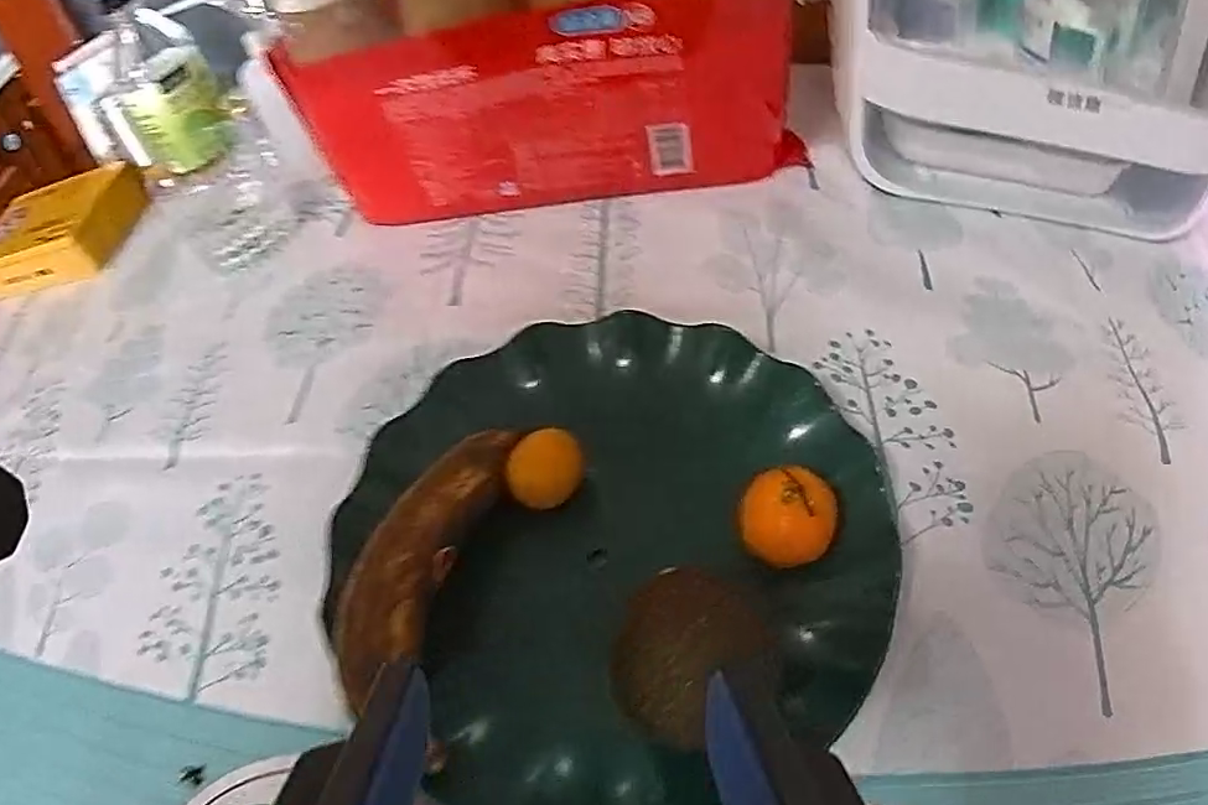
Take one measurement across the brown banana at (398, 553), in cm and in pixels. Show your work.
Actual span ≈ 3.6 cm
Edges: (367, 538), (444, 577)
Span in pixels = sqrt((444 - 367)^2 + (577 - 538)^2) = 86 px
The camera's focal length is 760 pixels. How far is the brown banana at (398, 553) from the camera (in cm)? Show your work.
Depth = focal length * actual span / span in pixels = 760 * 3.6 / 86 = 31.8 cm
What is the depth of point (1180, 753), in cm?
22.8
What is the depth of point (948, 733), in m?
0.261
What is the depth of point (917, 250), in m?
0.385
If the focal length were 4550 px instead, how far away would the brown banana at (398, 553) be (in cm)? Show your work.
Depth = focal length * actual span / span in pixels = 4550 * 3.6 / 86 = 190.5 cm
